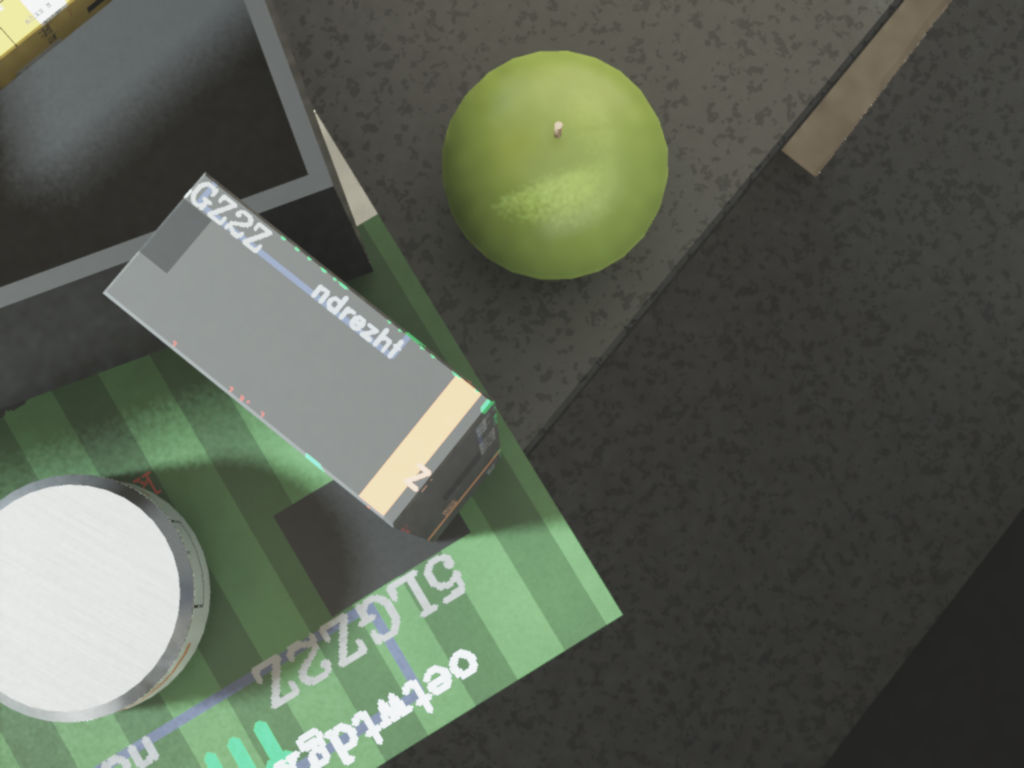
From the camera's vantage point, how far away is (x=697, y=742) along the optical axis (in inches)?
46.56

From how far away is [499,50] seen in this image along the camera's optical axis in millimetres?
548

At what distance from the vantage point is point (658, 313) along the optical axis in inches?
48.46

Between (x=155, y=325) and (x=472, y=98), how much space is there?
0.17 metres

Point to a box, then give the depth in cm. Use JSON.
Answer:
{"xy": [312, 360], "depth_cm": 35.0}

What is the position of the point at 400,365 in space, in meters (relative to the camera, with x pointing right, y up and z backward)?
(-0.028, 0.005, -0.350)

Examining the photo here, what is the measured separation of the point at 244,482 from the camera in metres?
0.53

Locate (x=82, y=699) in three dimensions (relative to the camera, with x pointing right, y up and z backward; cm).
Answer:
(-14.6, -10.7, -48.1)

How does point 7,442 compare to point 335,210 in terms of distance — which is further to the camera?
point 7,442

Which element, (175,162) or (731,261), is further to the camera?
(731,261)

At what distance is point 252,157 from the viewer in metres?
0.54

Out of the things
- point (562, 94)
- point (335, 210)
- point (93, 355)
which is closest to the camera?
point (335, 210)

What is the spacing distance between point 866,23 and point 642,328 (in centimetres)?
68.7

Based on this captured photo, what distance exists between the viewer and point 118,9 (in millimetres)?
547

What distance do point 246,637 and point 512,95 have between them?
21.8cm

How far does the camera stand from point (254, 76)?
1.781 ft

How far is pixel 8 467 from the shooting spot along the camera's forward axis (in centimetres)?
52.6

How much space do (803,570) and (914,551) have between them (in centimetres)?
9.6
